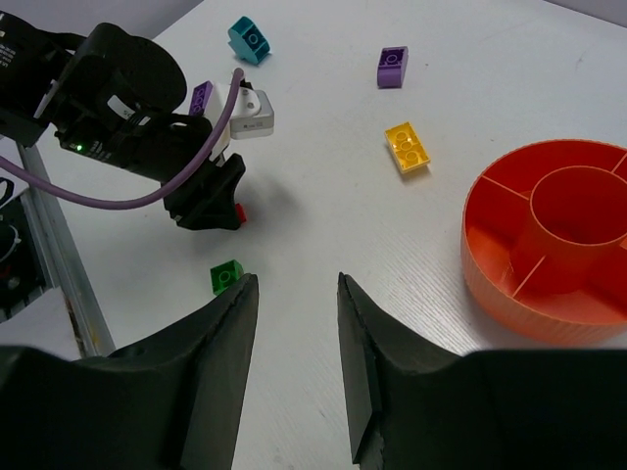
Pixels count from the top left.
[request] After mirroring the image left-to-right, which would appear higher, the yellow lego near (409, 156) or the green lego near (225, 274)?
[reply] the yellow lego
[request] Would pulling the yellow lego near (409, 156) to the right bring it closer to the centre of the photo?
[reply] no
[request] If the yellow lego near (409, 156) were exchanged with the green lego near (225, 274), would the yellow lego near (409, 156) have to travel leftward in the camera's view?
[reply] yes
